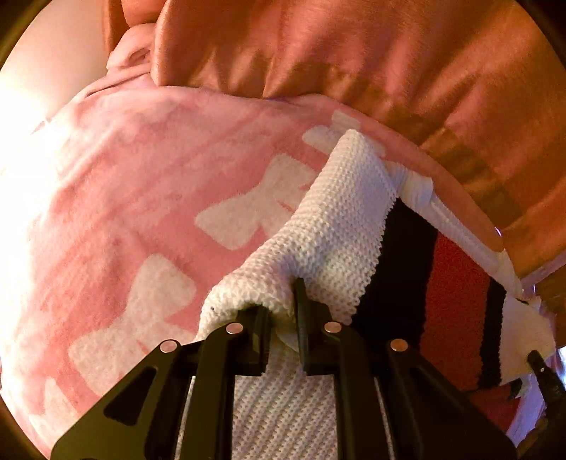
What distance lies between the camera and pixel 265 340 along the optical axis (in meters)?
0.075

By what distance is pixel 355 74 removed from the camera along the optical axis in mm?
189

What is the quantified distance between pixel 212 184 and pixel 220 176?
0.012 meters

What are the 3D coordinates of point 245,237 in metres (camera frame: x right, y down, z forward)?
(-0.027, 0.002, 0.158)

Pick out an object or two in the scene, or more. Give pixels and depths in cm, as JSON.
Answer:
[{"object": "small white knit sweater", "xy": [336, 219], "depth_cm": 13.2}, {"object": "pink fleece blanket", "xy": [142, 177], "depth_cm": 16.1}]

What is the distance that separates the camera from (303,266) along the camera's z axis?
11.6cm

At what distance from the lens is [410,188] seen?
0.695ft

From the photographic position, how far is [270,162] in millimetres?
202

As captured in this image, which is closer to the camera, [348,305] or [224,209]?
[348,305]

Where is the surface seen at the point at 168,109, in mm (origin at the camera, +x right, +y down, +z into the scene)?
(-137, -151, 206)

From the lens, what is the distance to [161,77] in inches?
8.13

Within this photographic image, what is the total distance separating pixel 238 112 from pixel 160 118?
0.096 m

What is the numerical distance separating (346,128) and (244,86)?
5.81 inches

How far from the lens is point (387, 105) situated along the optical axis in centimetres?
21.0

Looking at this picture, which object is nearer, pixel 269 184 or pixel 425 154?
pixel 269 184

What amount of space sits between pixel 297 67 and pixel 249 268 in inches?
9.30

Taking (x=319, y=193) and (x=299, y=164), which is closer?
(x=319, y=193)

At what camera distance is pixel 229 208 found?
0.550ft
